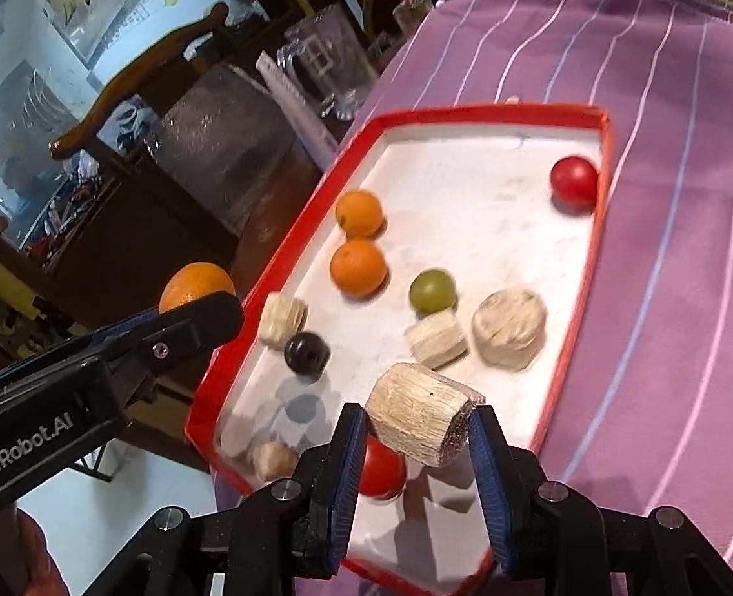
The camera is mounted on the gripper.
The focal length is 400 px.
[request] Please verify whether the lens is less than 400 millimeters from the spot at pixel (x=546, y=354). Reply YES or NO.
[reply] YES.
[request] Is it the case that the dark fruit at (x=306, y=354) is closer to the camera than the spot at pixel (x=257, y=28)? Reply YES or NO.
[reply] YES.
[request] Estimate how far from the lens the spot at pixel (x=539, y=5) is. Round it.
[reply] It's about 32 centimeters away.
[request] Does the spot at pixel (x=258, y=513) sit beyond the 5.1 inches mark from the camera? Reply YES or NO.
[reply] NO.
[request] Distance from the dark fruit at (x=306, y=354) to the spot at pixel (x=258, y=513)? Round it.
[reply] Best guess: 16 centimeters.
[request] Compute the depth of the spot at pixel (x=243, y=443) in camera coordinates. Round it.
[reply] Close to 24 centimeters.
